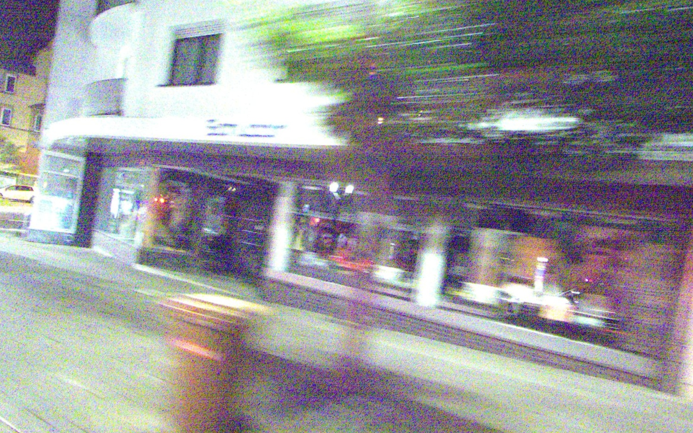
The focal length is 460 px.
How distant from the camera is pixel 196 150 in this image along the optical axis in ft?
36.2

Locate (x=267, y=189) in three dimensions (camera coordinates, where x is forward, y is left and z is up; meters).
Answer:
(13.17, 2.21, 0.74)

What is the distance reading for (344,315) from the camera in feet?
27.7

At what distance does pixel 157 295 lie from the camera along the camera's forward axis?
8.55 meters

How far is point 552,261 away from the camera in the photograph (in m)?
7.33

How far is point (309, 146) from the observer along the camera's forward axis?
7.78 metres

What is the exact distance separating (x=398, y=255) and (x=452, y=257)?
3.49 feet

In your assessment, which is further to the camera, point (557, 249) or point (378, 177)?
point (557, 249)

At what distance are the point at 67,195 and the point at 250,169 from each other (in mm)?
9734

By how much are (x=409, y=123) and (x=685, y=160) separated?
64.2 inches

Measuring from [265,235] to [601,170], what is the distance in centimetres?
1176

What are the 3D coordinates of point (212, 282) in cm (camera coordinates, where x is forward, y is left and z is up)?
(1104, 319, -154)

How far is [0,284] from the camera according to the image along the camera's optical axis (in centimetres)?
755

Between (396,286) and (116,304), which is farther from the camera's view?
(396,286)

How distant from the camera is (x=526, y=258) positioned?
7520 millimetres

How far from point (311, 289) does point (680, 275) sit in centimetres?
593

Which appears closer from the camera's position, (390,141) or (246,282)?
(390,141)

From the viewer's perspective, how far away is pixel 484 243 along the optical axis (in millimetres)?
7981

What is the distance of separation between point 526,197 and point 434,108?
0.76m

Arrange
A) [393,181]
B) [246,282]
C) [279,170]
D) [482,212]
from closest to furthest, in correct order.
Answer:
[393,181], [482,212], [279,170], [246,282]

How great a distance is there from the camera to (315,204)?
485 inches

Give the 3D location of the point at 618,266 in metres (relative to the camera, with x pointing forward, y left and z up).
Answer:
(6.78, -4.12, -0.72)

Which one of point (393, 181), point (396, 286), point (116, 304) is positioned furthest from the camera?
point (396, 286)
